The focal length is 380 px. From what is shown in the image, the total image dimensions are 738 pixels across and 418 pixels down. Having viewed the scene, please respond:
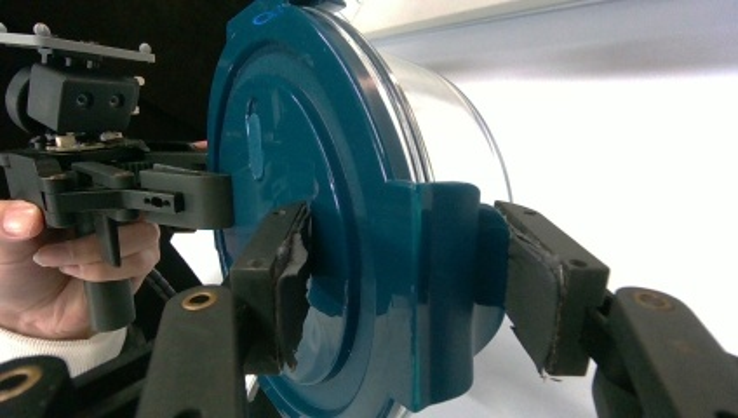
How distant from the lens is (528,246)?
0.081m

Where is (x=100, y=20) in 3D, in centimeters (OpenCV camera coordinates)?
(-69.1, -48.5, 96.7)

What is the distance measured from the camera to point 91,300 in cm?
23.4

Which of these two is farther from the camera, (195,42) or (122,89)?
(195,42)

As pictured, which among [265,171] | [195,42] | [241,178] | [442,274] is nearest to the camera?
[442,274]

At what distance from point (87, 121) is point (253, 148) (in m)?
0.123

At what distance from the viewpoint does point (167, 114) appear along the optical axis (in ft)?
3.585

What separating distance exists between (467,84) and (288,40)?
17.9 centimetres

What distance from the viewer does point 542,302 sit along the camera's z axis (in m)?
0.075

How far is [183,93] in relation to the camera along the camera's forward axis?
3.660ft

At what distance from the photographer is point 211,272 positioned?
0.390 meters

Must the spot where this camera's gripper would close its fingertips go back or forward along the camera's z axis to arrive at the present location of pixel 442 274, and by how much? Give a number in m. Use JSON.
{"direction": "back", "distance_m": 0.034}

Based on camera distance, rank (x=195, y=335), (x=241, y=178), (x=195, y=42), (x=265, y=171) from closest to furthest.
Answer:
(x=195, y=335), (x=265, y=171), (x=241, y=178), (x=195, y=42)

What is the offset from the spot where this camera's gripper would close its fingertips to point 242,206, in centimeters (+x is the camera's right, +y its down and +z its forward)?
(-6.7, -0.8, 6.3)

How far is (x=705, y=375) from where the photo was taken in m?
0.051

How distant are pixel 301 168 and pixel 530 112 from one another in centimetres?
16.1

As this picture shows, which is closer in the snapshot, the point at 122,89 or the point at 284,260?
the point at 284,260

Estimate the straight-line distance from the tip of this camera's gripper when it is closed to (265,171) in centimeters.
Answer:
6.1

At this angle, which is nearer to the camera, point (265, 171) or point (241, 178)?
point (265, 171)

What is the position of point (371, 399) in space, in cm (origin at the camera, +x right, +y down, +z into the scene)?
(0.1, 4.8, 9.4)

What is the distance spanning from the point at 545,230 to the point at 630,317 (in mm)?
26

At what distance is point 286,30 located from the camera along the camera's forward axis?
0.350 ft

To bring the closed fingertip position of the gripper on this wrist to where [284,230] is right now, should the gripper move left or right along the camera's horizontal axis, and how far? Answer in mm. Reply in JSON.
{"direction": "left", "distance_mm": 28}

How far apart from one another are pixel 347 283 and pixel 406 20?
0.284 meters

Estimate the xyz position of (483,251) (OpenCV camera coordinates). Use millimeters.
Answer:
(27, 10, 89)

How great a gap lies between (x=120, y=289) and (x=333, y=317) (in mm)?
202

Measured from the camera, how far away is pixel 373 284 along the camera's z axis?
8.8 centimetres
